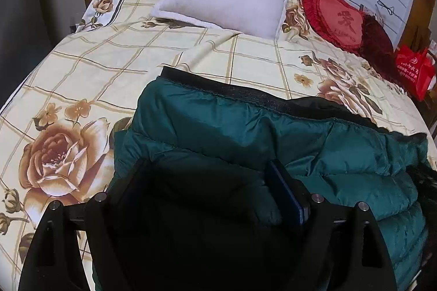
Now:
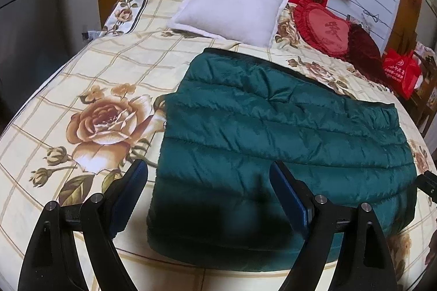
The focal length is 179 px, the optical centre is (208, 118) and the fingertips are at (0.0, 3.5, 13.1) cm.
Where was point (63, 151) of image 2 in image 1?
[16, 196]
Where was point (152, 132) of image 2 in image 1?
[101, 187]
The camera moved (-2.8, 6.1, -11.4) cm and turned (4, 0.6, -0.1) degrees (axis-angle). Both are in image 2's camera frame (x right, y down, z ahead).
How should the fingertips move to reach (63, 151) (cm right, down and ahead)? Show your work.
Match in image 1: (16, 196)
Lens distortion: too large to triangulate
Estimated depth ~ 21.6 cm
Right of the camera ~ -23.7 cm
Down from the camera ~ 5.3 cm
Offset = (right, down, depth) - fingertips = (-23.7, 5.3, 21.6) - (0.0, 3.5, 13.1) = (-23.7, 1.8, 8.5) cm
If I closed now, would that point be between the fingertips? no
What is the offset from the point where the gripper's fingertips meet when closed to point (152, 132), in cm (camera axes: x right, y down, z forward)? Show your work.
Match in image 1: (101, 187)
Lens distortion: too large to triangulate
Estimated depth ~ 25.7 cm
Right of the camera ~ -8.3 cm
Down from the camera ~ 2.0 cm
Offset = (right, down, depth) - fingertips = (-8.3, 2.0, 25.7) - (0.0, 3.5, 13.1) = (-8.3, -1.5, 12.6) cm
If I closed now, would that point be between the fingertips? no
